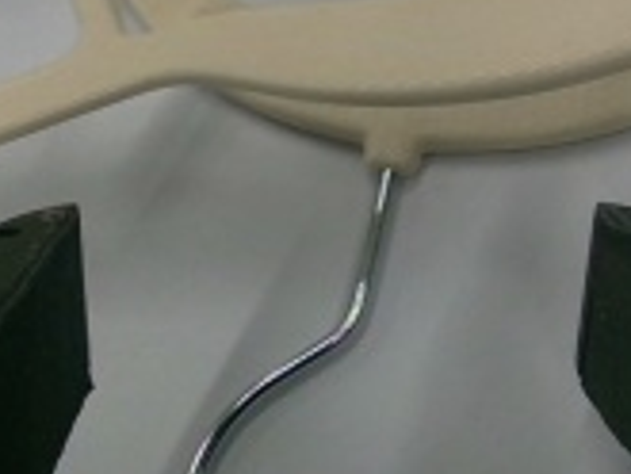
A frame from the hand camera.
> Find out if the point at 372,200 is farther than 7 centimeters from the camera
yep
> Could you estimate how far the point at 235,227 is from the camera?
13.8 centimeters
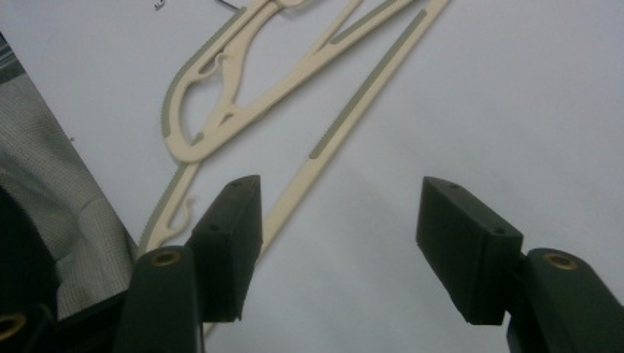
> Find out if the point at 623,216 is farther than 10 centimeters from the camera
yep
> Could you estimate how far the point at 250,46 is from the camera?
24.6 centimeters
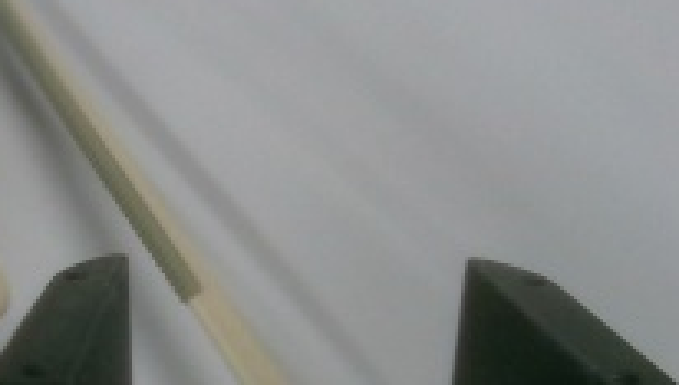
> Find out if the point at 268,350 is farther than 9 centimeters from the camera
yep
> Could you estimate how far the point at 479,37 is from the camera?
26.3 centimeters
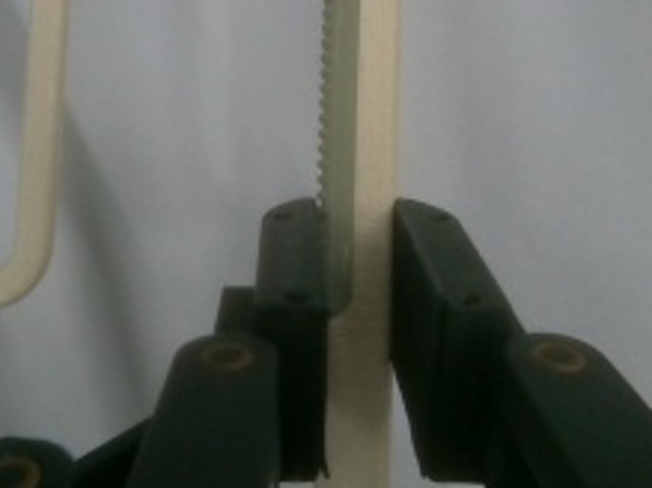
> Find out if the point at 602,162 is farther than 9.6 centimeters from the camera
yep
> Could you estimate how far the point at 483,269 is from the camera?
7.9 centimeters
